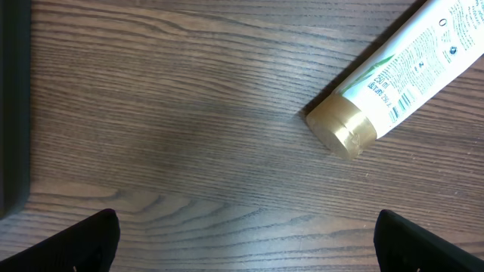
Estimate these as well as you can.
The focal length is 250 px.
depth at the cap	17 cm
depth reading for the barcode	17 cm
gripper opening for the cap	4 cm
